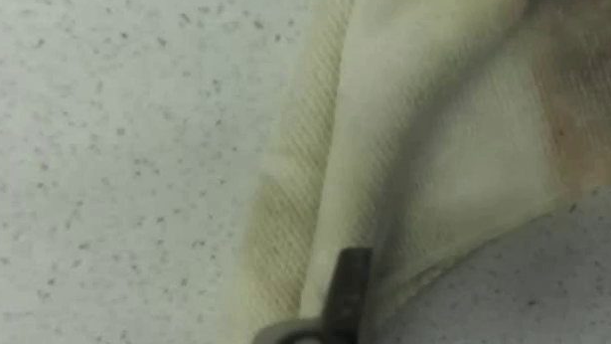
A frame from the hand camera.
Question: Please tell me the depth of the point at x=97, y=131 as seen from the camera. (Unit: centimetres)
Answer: 21.9 cm

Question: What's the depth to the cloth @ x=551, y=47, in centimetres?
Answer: 19.1 cm

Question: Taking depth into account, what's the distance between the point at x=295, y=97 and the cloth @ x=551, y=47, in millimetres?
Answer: 73 mm

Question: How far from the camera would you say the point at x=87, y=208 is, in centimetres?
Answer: 22.6 cm

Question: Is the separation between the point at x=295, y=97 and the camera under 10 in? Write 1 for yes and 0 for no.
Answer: 1

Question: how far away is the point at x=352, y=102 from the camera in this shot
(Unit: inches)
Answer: 7.7 in

